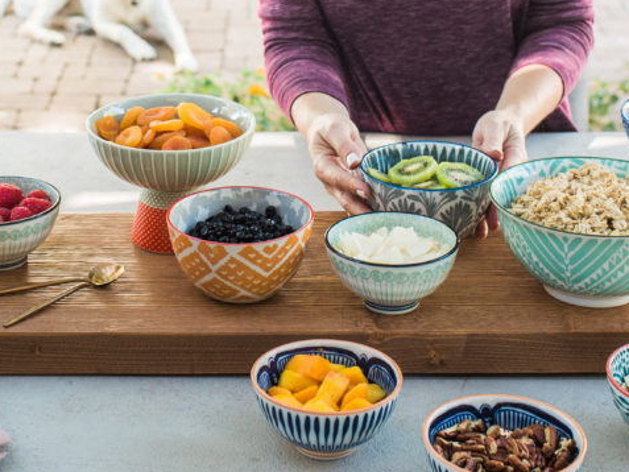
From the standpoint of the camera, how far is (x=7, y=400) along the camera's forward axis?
1317 mm

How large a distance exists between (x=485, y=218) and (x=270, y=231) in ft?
1.24

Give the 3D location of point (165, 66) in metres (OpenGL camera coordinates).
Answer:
(-0.70, 0.80, -4.99)

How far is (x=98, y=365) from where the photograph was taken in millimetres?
1362

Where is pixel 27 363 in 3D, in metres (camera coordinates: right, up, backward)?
(-0.36, -0.16, -1.36)

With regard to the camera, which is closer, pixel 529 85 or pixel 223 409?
pixel 223 409

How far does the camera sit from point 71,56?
516 centimetres

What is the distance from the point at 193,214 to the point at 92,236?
240 mm

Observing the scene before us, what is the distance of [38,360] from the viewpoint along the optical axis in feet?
4.46

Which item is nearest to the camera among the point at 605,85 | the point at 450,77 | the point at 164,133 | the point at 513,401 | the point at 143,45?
the point at 513,401

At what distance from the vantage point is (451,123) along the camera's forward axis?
2.21 meters

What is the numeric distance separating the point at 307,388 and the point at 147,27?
4.39m

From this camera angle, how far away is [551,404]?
4.23 ft

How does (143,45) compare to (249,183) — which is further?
(143,45)

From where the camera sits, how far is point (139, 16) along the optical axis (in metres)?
5.24

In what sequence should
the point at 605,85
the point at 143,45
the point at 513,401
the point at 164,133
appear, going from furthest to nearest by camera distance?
1. the point at 143,45
2. the point at 605,85
3. the point at 164,133
4. the point at 513,401

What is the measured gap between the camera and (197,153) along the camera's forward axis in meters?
1.49

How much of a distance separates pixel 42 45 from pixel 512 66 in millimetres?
3785

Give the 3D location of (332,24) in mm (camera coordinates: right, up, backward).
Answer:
(38, 426, -2106)

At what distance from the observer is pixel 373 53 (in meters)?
2.14

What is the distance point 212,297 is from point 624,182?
58 centimetres

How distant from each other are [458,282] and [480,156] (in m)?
0.23

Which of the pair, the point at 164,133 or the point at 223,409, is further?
the point at 164,133
